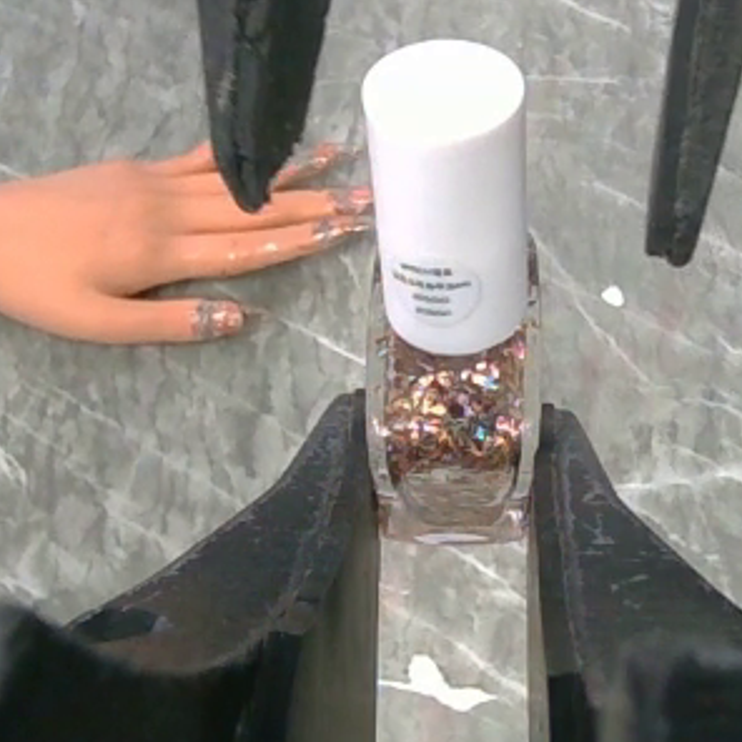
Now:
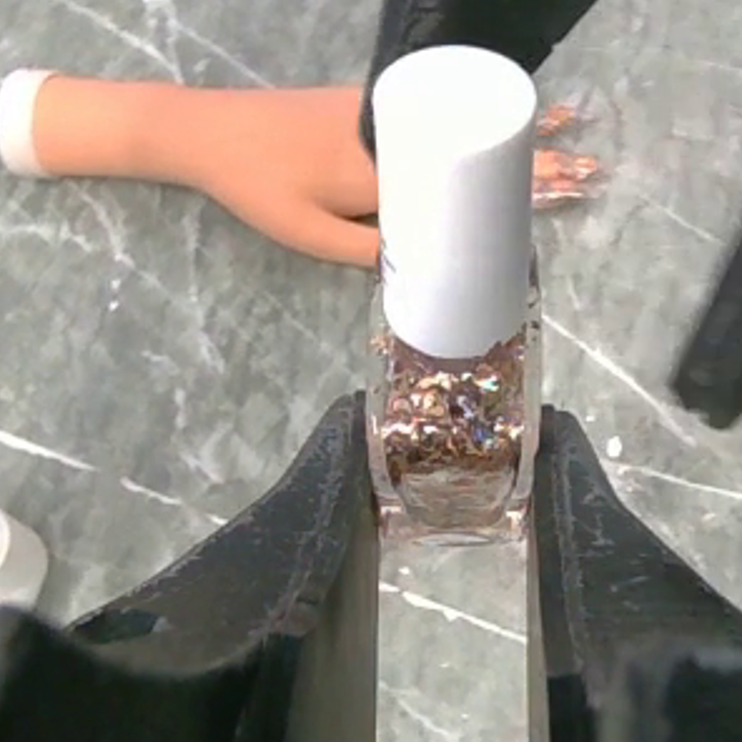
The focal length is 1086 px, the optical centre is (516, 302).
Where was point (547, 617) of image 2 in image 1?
on the gripper
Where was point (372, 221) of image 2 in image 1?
[153, 292]
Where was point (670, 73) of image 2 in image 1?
hidden
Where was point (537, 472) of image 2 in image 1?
on the gripper
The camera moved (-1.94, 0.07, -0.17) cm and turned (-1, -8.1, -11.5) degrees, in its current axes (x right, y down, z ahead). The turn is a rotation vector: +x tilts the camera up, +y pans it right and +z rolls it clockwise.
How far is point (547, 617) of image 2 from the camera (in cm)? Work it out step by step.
Match in image 1: it moves with the camera, so can't triangulate
Depth by eye ≈ 8.0 cm
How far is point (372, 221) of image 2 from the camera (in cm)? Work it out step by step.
Match in image 1: (153, 292)
Lens distortion: small
Corrected for the turn = (153, 292) rotated by (1, 8.1, 11.5) degrees = (327, 219)
Shift in x = 327 - 372 = -45 px
Pixels from centre = 327 - 516 = -189 px
Depth = (focal length · move right - pixels from centre · move ahead) / shift = (1086 · (-1.94) - (-189) · (-0.17)) / (-45) = (-2106.84 - 32.13) / (-45) = -2138.97 / (-45) = 47.5 cm
